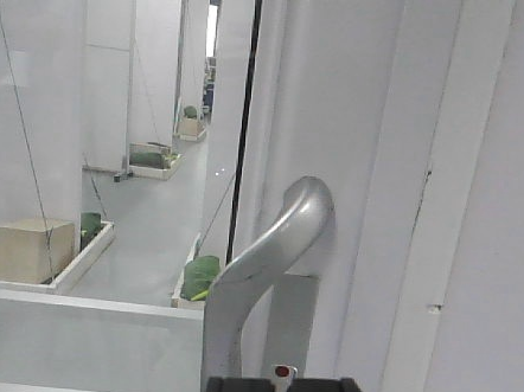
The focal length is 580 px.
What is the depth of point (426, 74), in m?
0.339
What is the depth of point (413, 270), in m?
0.376
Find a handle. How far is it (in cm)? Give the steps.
Location: (259, 267)
Opposite edges: (200, 375), (314, 178)
Size in the image = √((314 - 200)² + (375 - 178)²) = 228 px
Physical size ≈ 13.1 cm
Distance = focal length · physical size / size in the image = 580 · 13.1 / 228 = 33.3 cm
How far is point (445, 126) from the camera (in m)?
0.350
